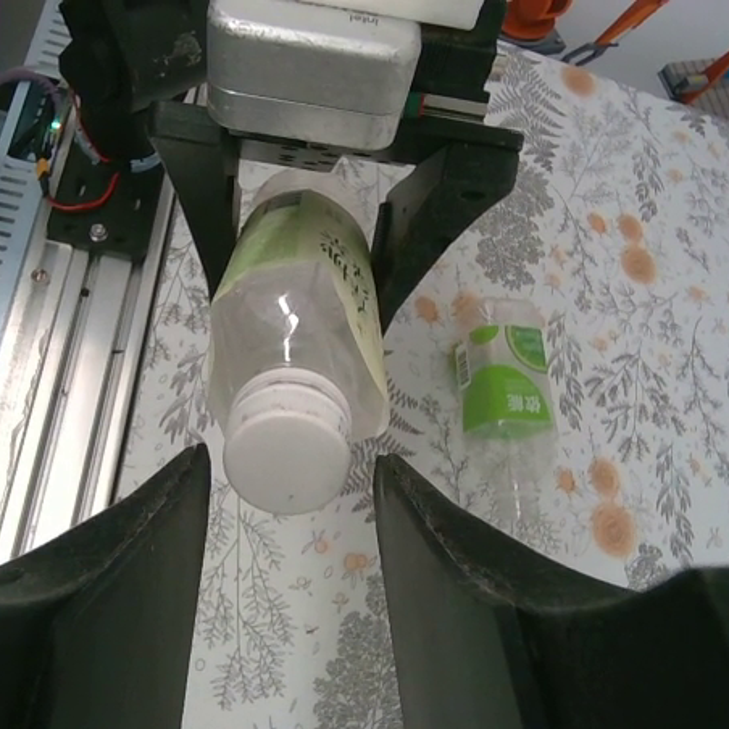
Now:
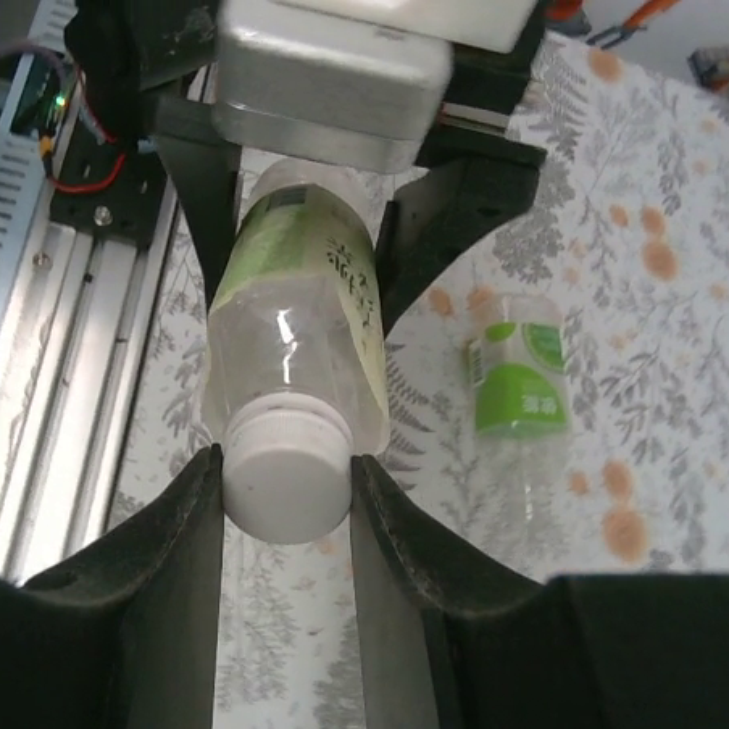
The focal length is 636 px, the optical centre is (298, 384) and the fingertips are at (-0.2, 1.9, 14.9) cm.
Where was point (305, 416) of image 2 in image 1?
[305, 390]
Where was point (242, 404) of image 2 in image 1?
[244, 381]
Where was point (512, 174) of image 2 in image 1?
[491, 157]
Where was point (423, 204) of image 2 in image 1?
[411, 197]
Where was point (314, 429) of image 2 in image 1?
[314, 400]
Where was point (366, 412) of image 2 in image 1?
[365, 391]
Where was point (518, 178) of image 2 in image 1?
[498, 160]
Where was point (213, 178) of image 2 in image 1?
[211, 177]
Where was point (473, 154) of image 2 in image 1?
[452, 140]
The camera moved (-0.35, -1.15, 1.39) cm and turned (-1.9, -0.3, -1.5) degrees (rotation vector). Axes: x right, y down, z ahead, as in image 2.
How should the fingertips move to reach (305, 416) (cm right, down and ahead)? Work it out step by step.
Match in image 1: (305, 390)
Lens distortion: small
Without the rotation = (305, 390) rotated by (1.9, 0.3, 1.5) degrees = (308, 369)
Disparity in y = 369 - 416 = -47 px
Pixels from centre = 369 - 384 = -15 px
Depth = (focal length * move down - pixels from centre * move ahead) / disparity = (636 * (-1.15) - (-15) * 1.39) / (-47) = (-731.4 - (-20.85)) / (-47) = -710.55 / (-47) = 15.1 cm
Right of the camera = (x - centre x) * depth / focal length = (305 - 298) * 15.1 / 636 = 0.2 cm
Down from the camera = (y - centre y) * depth / focal length = (416 - 384) * 15.1 / 636 = 0.8 cm
Offset = (right, down, depth) - fingertips = (0.2, 0.8, 15.1) - (-0.2, 1.9, 14.9) = (0.4, -1.1, 0.2) cm
Between the fingers? maybe
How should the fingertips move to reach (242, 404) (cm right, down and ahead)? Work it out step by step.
Match in image 1: (244, 381)
Lens distortion: small
Without the rotation = (244, 381) rotated by (1.9, 0.3, 1.5) degrees = (248, 359)
Disparity in y = 359 - 404 = -45 px
Pixels from centre = 359 - 384 = -25 px
Depth = (focal length * move down - pixels from centre * move ahead) / disparity = (636 * (-1.15) - (-25) * 1.39) / (-45) = (-731.4 - (-34.75)) / (-45) = -696.65 / (-45) = 15.5 cm
Right of the camera = (x - centre x) * depth / focal length = (242 - 298) * 15.5 / 636 = -1.4 cm
Down from the camera = (y - centre y) * depth / focal length = (404 - 384) * 15.5 / 636 = 0.5 cm
Offset = (right, down, depth) - fingertips = (-1.4, 0.5, 15.5) - (-0.2, 1.9, 14.9) = (-1.2, -1.4, 0.6) cm
Between the fingers? maybe
